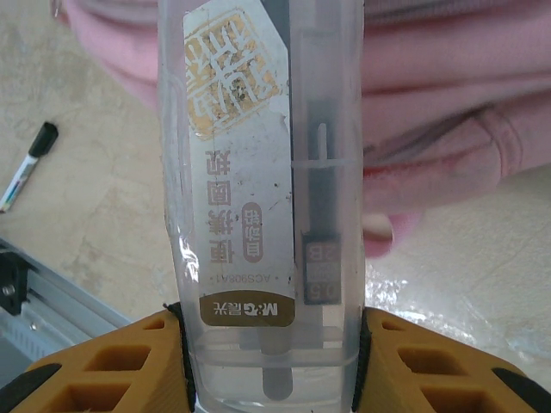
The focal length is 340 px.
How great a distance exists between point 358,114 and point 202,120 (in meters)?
0.034

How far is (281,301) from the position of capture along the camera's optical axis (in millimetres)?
74

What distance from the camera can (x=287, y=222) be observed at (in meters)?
0.072

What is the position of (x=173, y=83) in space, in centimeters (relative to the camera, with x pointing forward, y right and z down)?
(7.3, -2.3, -2.7)

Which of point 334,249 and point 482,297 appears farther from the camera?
point 482,297

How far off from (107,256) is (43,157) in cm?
12.6

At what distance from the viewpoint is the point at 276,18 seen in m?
0.069

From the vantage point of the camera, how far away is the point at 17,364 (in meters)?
0.421

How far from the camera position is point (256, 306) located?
7.4 centimetres

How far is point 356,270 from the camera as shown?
0.078m

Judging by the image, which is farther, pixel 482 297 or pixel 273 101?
pixel 482 297

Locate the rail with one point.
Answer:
(43, 292)

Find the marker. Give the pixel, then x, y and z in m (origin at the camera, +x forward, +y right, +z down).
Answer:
(27, 165), at (0.340, -0.255, -0.041)

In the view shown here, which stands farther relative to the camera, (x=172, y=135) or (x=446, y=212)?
(x=446, y=212)

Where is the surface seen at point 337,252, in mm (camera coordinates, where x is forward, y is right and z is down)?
(75, 13, 10)

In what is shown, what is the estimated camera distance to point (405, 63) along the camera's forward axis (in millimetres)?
172

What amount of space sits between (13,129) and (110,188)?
0.524 ft

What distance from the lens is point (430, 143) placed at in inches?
6.82

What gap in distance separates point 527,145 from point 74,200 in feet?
1.157
